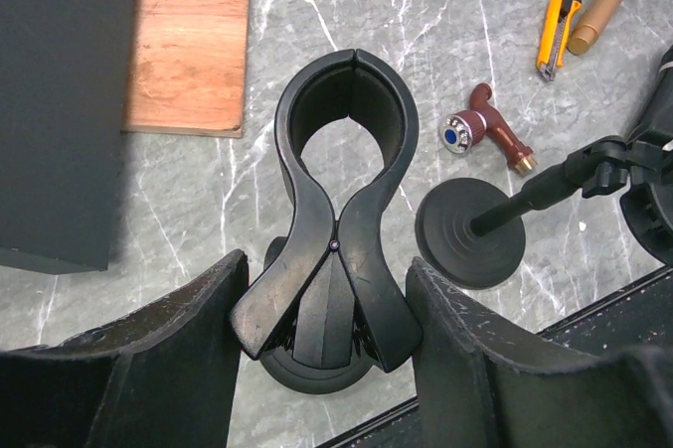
**Question:** Guess how far the wooden board near (188, 68) is from the lens. Answer in mm.
**Answer:** 403 mm

**Question:** Work out how far left or right the wooden board near (188, 68) is from the claw. Answer in mm.
**Answer:** left by 149 mm

